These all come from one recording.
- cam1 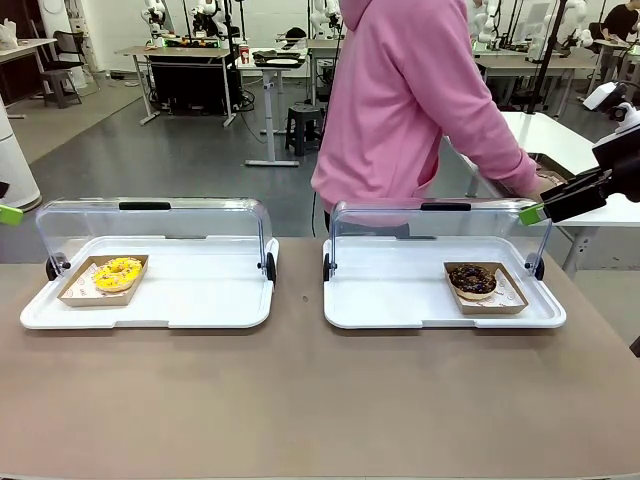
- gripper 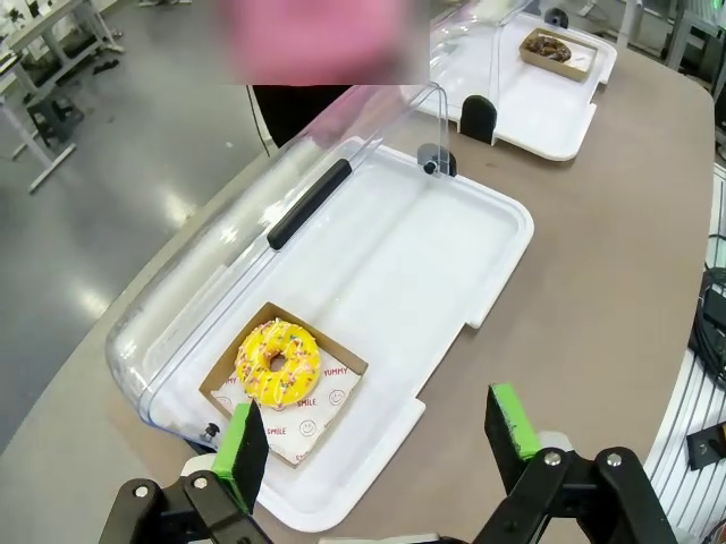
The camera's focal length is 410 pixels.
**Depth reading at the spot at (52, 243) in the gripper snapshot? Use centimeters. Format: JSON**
{"estimate_cm": 189.5}

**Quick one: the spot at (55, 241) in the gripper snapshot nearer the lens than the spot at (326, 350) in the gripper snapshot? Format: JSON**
{"estimate": false}

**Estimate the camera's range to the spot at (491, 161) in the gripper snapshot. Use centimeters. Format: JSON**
{"estimate_cm": 56.6}

